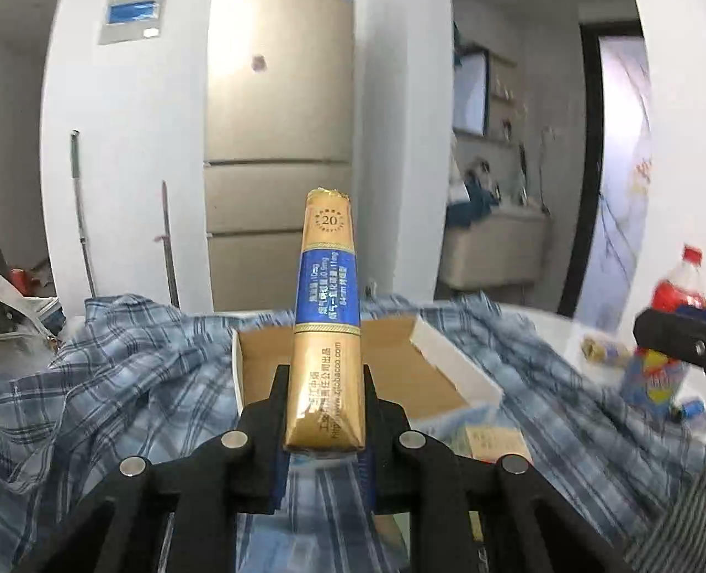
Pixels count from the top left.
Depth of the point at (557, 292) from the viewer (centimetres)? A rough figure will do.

It's 195 cm away.

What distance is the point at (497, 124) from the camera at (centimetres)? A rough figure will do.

The depth is 192 cm.

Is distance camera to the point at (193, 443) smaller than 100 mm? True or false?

false

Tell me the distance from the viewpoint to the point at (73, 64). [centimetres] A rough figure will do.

About 95 cm.

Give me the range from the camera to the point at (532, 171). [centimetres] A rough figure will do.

Maybe 201 cm.

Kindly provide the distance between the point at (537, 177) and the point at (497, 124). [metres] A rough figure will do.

They're about 0.45 m apart.

